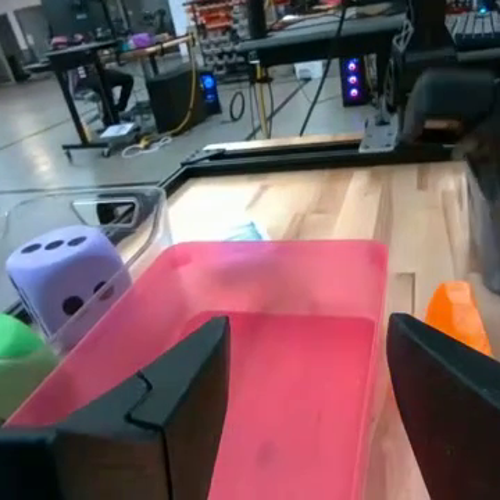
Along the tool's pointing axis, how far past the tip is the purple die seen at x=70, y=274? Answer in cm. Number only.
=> 24.1
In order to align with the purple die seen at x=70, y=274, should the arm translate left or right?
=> left
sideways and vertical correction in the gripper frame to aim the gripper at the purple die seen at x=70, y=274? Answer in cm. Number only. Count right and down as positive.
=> (-17.4, 8.5)
